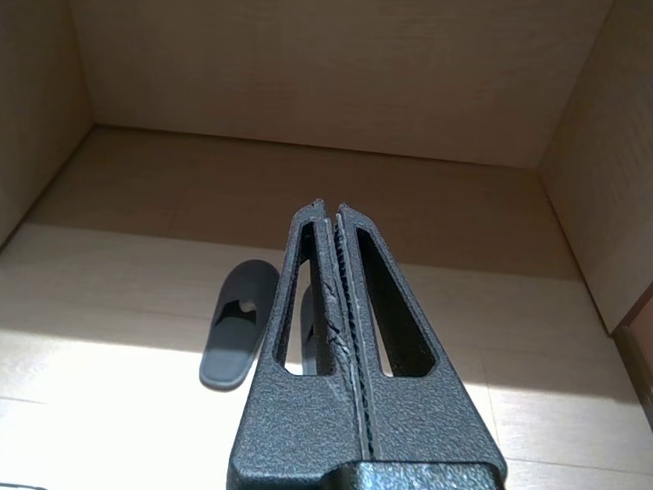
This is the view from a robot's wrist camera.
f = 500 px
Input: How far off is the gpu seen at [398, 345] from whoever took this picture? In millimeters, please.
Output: I can't see the gpu here.
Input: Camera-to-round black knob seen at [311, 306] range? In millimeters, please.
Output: I can't tell, because I don't see any round black knob.
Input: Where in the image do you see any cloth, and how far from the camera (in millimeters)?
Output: No cloth in view, so I can't say.
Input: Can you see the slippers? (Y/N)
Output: Y
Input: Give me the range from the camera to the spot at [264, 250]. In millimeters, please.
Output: 1023 mm
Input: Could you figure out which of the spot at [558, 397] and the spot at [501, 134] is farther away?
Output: the spot at [501, 134]
